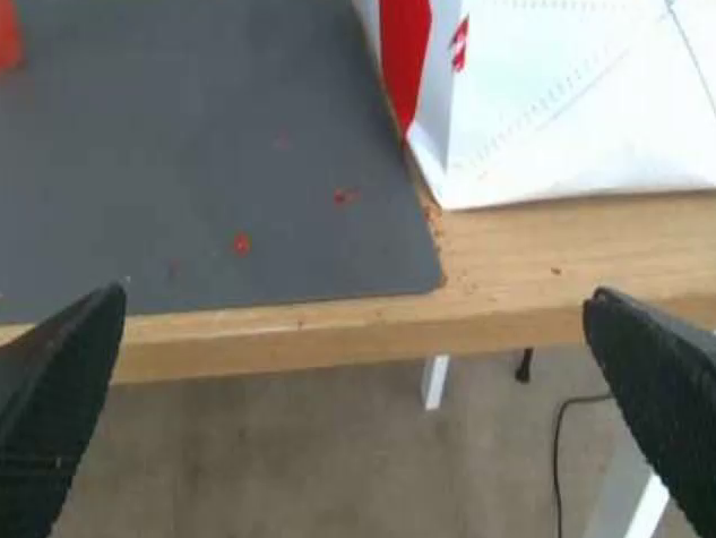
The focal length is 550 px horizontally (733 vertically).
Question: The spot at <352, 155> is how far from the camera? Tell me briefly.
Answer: Roughly 37.4 centimeters from the viewpoint.

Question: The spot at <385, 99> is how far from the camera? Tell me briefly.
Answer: Roughly 42.5 centimeters from the viewpoint.

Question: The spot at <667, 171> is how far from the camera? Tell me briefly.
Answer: Roughly 34.1 centimeters from the viewpoint.

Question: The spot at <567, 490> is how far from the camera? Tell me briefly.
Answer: Roughly 121.0 centimeters from the viewpoint.

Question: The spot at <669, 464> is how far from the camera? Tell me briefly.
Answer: Roughly 10.0 centimeters from the viewpoint.

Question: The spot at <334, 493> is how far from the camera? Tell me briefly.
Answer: Roughly 114.9 centimeters from the viewpoint.

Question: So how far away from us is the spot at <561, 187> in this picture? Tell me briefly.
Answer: Approximately 33.7 centimeters.

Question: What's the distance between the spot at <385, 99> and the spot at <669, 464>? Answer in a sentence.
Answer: They're about 35.0 centimeters apart.

